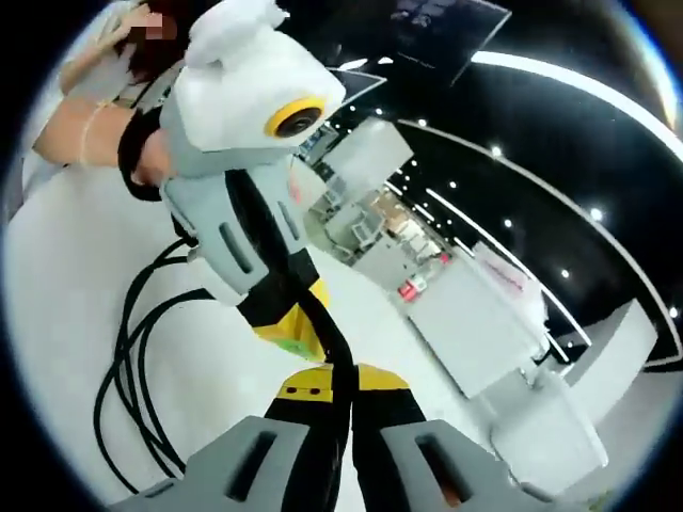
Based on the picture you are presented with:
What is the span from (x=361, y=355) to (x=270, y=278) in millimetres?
255

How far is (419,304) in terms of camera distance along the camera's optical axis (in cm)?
67.2

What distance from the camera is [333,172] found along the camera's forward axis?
13.601 ft

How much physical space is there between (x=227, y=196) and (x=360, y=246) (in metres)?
3.114

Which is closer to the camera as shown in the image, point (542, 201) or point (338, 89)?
point (338, 89)

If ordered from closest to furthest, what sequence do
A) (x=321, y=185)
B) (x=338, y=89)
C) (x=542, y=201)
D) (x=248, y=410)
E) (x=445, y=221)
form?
(x=338, y=89)
(x=248, y=410)
(x=321, y=185)
(x=542, y=201)
(x=445, y=221)

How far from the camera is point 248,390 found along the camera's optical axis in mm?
144

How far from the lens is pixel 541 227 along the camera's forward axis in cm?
267.6

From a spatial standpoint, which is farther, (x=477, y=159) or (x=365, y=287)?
(x=477, y=159)

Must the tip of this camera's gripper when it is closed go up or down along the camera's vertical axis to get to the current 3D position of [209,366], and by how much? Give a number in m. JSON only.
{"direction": "down", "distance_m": 0.029}

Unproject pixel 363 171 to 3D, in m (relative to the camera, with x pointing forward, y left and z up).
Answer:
(4.195, -0.216, 1.685)

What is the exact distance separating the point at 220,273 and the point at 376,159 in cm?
458.5

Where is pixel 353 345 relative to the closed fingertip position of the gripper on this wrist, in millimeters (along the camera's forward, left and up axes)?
(199, 9, -79)

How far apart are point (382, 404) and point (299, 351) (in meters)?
0.062

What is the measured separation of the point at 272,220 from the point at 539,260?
188.26 inches

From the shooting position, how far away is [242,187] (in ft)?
0.351

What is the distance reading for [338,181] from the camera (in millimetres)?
4069

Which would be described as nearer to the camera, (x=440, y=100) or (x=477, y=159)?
(x=440, y=100)

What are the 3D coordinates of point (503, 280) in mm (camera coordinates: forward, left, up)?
(549, -438, -66)

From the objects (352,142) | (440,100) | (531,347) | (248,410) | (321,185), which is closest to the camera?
(248,410)

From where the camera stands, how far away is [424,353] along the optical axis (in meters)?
0.539

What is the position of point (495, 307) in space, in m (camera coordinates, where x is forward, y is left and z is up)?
(0.501, -0.380, -0.134)

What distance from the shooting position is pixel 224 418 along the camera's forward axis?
0.108 meters

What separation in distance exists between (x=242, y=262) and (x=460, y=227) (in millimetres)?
5621

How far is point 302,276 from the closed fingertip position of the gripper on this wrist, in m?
0.060

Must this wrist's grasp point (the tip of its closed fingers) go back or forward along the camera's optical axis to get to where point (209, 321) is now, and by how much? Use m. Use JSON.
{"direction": "forward", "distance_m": 0.038}

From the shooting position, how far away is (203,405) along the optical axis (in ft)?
0.340
